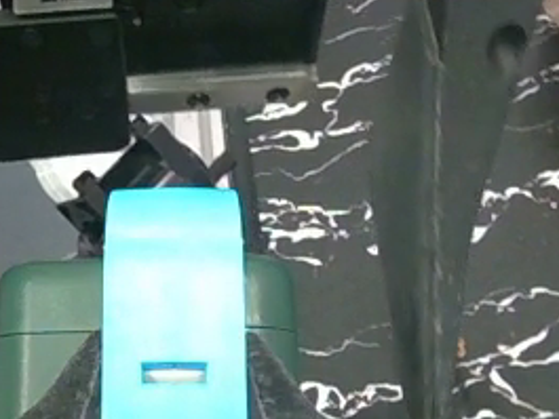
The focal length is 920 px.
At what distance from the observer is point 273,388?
113 millimetres

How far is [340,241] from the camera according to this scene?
63.8 cm

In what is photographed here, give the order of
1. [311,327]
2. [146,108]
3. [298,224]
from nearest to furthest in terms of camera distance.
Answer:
[146,108], [311,327], [298,224]

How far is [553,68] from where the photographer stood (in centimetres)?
69.3

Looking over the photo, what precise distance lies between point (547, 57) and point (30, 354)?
0.607m

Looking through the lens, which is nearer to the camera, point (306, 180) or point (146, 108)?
point (146, 108)

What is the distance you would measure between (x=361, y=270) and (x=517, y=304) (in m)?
0.102

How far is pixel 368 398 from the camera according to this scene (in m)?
0.562

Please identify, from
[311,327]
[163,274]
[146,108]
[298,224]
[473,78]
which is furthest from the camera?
[298,224]

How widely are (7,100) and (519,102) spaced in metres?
0.533

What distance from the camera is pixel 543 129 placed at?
26.02 inches

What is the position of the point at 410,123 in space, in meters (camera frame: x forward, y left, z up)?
(0.191, -0.026, 0.018)

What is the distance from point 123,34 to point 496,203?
0.472m

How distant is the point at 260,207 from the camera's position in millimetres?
673

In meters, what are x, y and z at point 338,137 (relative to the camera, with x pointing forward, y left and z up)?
(0.695, -0.042, 0.053)

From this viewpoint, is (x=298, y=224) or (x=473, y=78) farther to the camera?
(x=298, y=224)

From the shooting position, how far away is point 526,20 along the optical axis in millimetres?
177

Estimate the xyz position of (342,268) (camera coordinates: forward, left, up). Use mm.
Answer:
(625, -41, -40)

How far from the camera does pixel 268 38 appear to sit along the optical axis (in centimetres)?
22.4

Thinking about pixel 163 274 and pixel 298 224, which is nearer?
pixel 163 274

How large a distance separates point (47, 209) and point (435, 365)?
1.818 feet

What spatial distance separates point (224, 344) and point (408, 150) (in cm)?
9.9

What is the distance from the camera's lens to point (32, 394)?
0.158 meters
